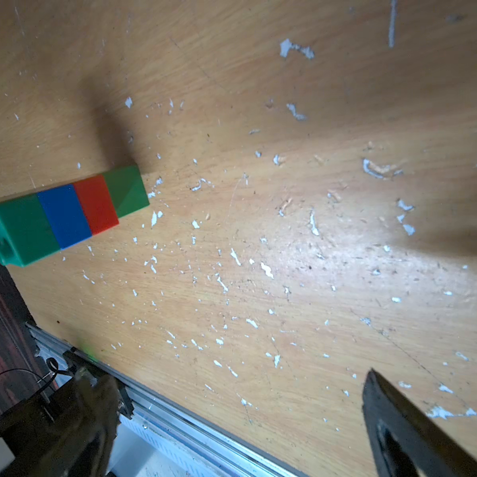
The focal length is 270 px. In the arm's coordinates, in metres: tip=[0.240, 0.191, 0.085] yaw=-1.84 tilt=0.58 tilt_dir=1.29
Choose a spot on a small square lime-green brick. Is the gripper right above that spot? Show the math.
Small square lime-green brick: at (124, 183)
Where the gripper would land: (310, 276)
Gap right in the picture ≈ -0.135 m
Gap up in the picture ≈ 0.035 m
Picture right, in the arm's axes = (cos(yaw), sin(yaw)) = (cos(-1.84), sin(-1.84)) = (-0.266, -0.964)
Picture up, in the arm's axes = (-sin(yaw), cos(yaw)) = (0.964, -0.266)
Move = gap right * picture right + gap up * picture up = -0.135 * (-0.266, -0.964) + 0.035 * (0.964, -0.266) = (0.070, 0.121) m
Goal = tip + move = (0.240, 0.191) + (0.070, 0.121) = (0.310, 0.312) m
Distance to move = sqrt(0.070^2 + 0.121^2) = 0.140 m
Lined up (within 0.02 m)? 0.140 >= 0.02, so no
